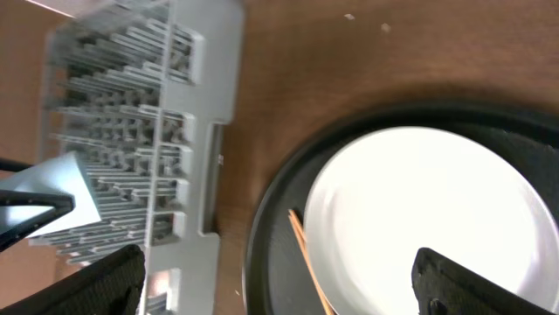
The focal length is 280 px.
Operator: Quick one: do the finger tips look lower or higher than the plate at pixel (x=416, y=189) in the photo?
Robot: lower
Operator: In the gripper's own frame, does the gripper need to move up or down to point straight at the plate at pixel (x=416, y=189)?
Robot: down
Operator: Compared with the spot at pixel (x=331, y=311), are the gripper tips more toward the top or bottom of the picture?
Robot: top
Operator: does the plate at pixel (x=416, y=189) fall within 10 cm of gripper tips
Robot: no
